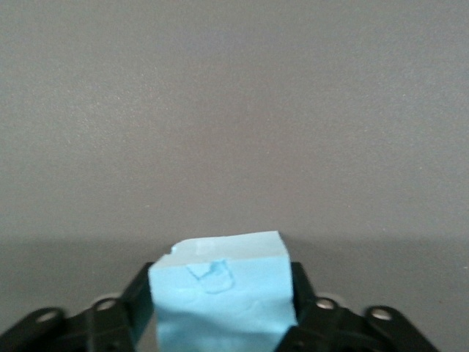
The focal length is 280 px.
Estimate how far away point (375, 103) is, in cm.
17.9
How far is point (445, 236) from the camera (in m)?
0.178
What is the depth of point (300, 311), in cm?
11.6
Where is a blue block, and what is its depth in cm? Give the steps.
Location: (222, 290)
Edges: (154, 302), (292, 289)
Size in the image = sqrt((292 - 154)**2 + (302 - 289)**2) = 139 px
Physical size ~ 6.0 cm
Depth = focal length * physical size / size in the image = 280 * 6.0 / 139 = 12.1 cm
